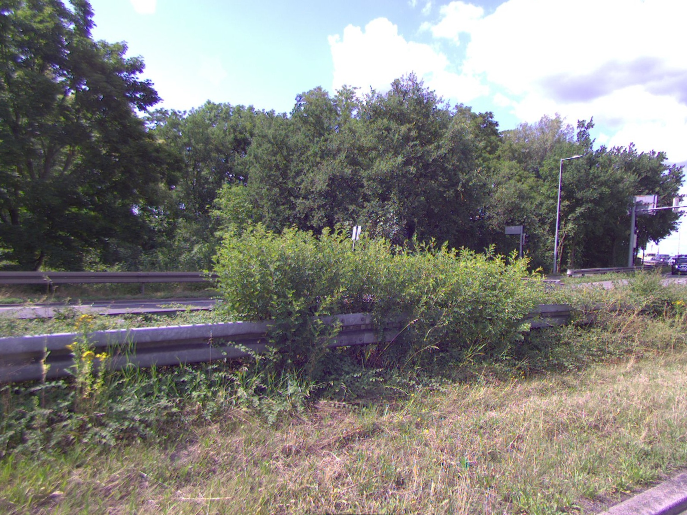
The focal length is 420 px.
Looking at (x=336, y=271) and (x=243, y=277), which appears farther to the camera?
(x=336, y=271)

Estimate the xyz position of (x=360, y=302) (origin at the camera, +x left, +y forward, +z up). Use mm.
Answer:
(-179, 4314, -445)

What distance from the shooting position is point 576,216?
33205mm

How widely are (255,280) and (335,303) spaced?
2.60 feet

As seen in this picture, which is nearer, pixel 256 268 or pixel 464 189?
pixel 256 268

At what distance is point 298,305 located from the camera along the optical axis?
3.62 meters

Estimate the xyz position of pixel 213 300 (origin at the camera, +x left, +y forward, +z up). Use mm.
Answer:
(1179, 3867, -373)

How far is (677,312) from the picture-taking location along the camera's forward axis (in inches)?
257

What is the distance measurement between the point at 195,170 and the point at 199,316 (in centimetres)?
3959

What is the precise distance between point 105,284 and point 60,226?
9.42ft

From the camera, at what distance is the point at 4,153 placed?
1222cm

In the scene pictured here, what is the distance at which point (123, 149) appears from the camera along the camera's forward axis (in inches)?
535

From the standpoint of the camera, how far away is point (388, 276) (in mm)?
4424

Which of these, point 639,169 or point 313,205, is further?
point 639,169

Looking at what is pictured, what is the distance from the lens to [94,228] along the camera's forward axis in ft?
51.9

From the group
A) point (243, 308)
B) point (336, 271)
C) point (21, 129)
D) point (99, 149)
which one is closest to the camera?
point (243, 308)

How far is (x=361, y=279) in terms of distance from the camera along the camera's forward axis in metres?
4.25

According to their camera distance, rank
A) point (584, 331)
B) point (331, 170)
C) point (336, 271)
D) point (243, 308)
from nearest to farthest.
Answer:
point (243, 308)
point (336, 271)
point (584, 331)
point (331, 170)

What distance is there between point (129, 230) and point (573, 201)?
32297 mm

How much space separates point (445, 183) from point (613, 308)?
16.5m

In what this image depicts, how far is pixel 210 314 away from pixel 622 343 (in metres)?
5.18

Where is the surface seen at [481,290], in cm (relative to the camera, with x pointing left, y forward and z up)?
(-147, 443, -33)

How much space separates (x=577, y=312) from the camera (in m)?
5.68
